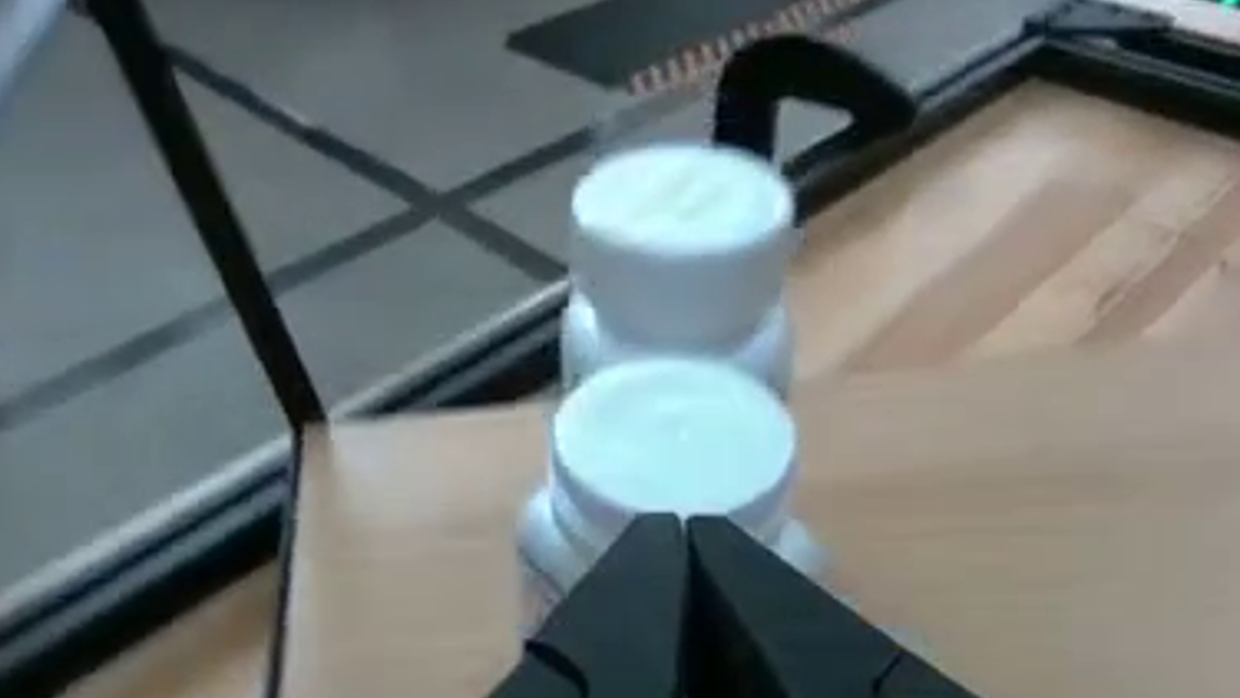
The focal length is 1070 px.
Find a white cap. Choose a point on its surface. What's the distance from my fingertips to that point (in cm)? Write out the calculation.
Where the fingertips would meet: at (701, 570), depth ≈ 11.0 cm
White cap: at (679, 206), depth ≈ 20.7 cm
Forward = object depth - fingertip depth = 20.7 - 11.0 = 9.7 cm
Right of the fingertips ≈ 0.5 cm
Down from the fingertips ≈ -5.3 cm
Total distance = sqrt(forward^2 + right^2 + down^2) = sqrt(9.7^2 + 0.5^2 + (-5.3)^2) = 11.1 cm
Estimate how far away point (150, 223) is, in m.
2.120
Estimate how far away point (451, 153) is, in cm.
229.3
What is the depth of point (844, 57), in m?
0.495
